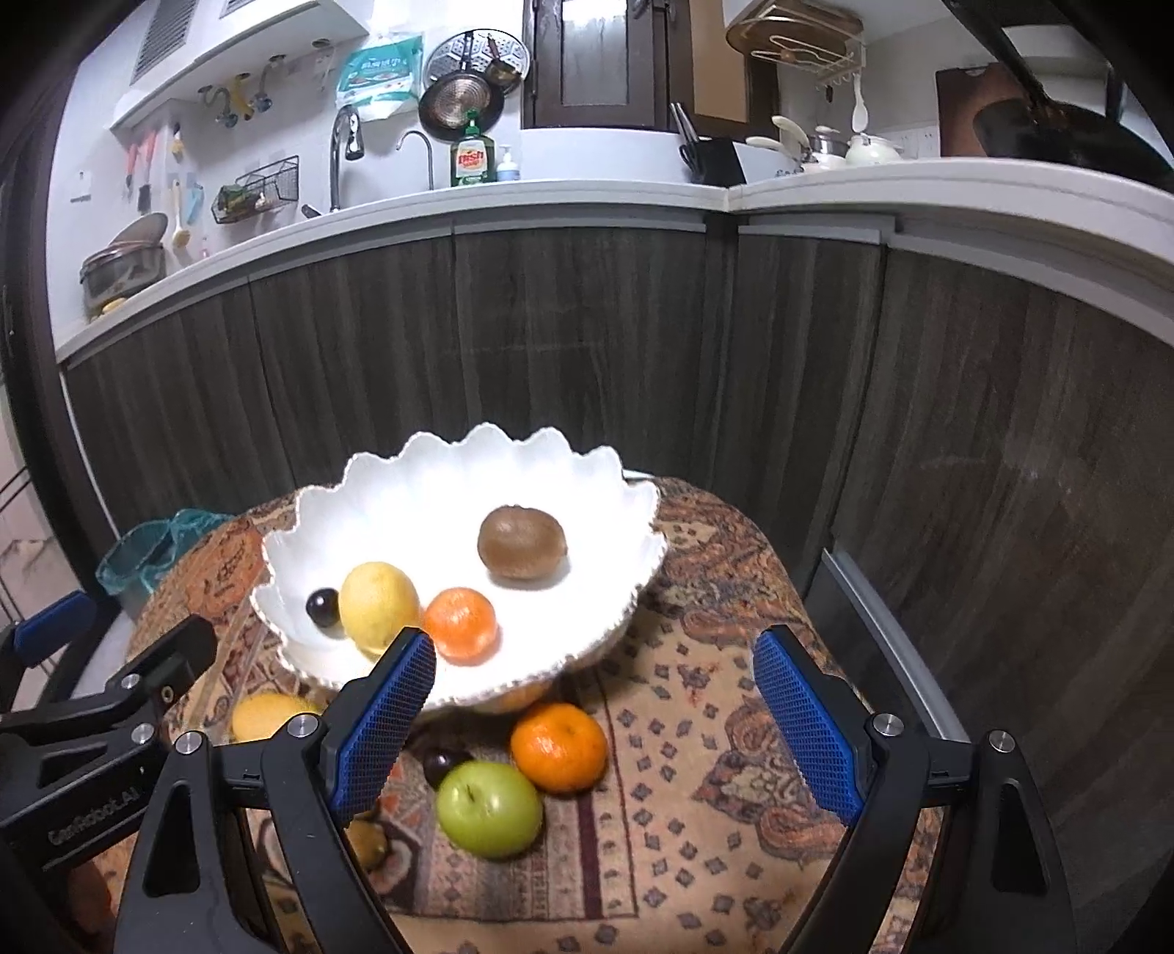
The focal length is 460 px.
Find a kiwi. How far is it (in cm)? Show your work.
Pixel: (519, 541)
Edge pixels: (478, 543), (566, 543)
Apparent size = 566 - 478 = 88 px
True size ≈ 6.2 cm
Distance = focal length × true size / apparent size = 460 × 6.2 / 88 = 32.4 cm
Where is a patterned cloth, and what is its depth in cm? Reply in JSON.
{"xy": [703, 842], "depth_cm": 17.0}
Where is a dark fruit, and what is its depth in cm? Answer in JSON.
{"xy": [323, 601], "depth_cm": 25.5}
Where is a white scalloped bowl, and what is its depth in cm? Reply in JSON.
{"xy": [413, 511], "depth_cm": 38.2}
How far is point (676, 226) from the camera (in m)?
0.61
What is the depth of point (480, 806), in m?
0.16
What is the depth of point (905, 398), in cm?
31.5
